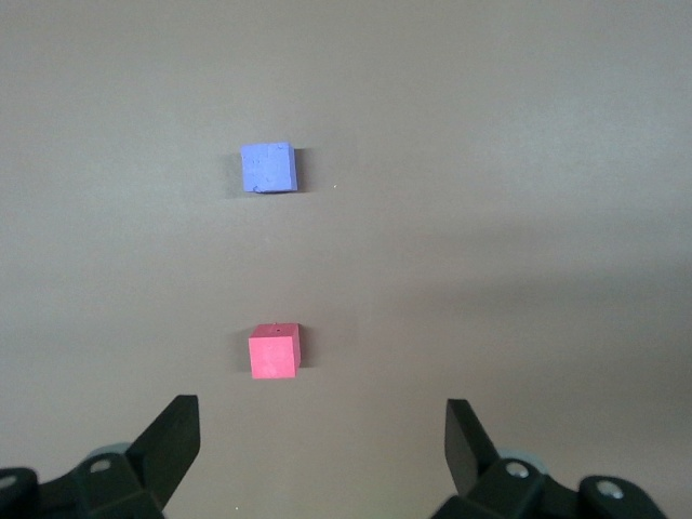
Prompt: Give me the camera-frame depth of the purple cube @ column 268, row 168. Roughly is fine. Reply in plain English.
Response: 53 cm from the camera.

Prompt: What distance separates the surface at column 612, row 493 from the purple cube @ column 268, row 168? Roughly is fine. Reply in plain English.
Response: It's about 50 cm.

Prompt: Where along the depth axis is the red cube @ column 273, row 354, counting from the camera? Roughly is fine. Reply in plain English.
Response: 57 cm.

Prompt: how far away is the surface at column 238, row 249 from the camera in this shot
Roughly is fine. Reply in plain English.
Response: About 61 cm from the camera.

